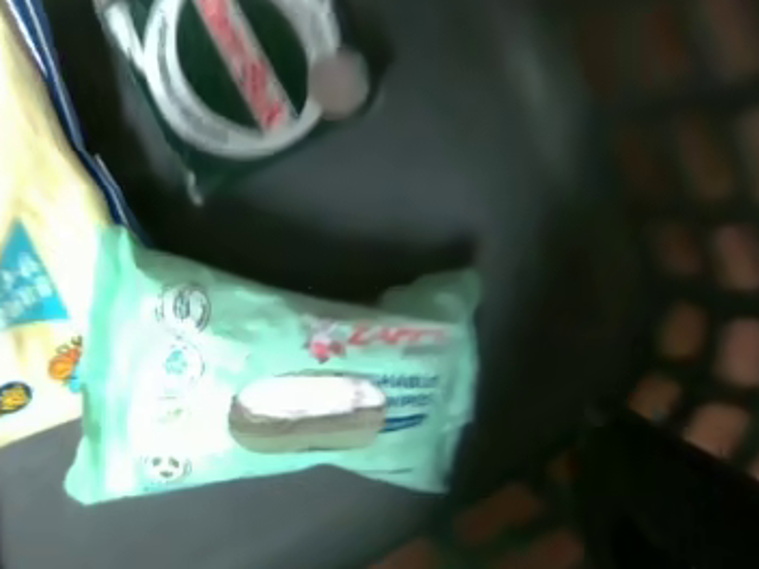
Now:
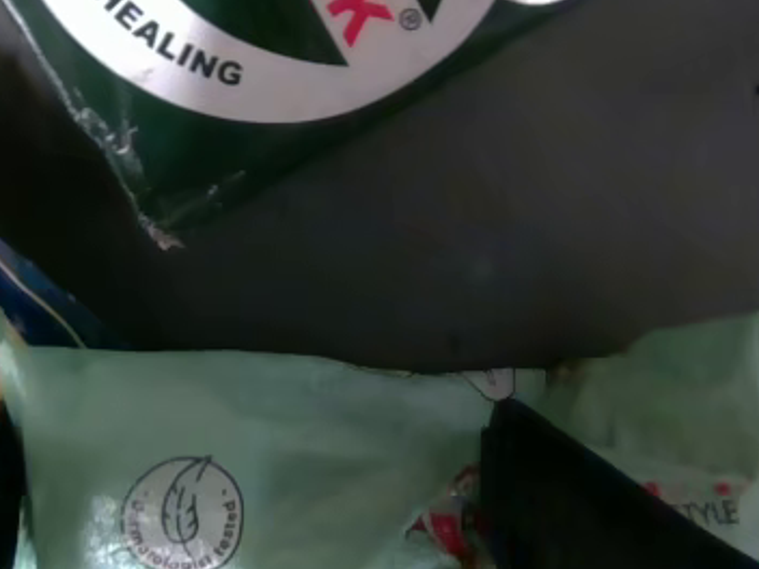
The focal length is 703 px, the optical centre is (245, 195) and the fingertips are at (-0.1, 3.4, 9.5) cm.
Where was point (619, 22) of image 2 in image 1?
[377, 127]
